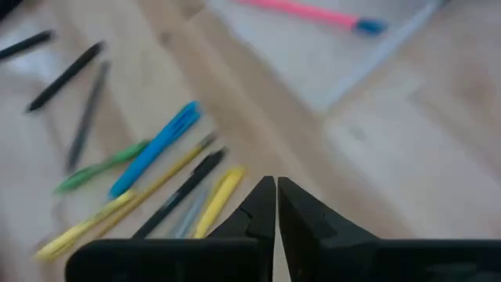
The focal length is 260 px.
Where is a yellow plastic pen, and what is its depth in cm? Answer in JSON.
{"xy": [206, 142], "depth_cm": 26.3}
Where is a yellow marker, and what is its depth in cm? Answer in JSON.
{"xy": [61, 243], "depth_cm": 27.9}
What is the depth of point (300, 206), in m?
0.08
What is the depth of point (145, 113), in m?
0.30
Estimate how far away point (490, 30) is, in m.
0.21
